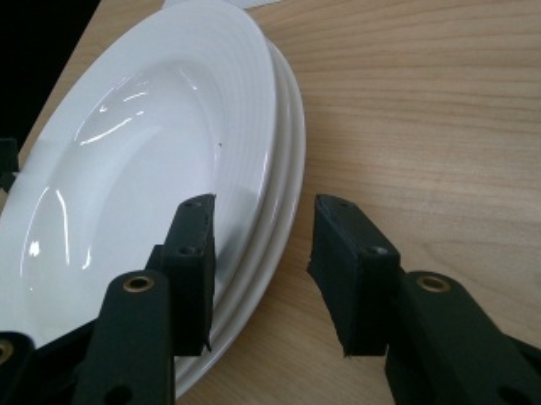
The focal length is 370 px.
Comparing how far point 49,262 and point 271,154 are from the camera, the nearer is point 271,154.
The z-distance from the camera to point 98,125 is 22.7cm.
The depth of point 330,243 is 8.8cm.
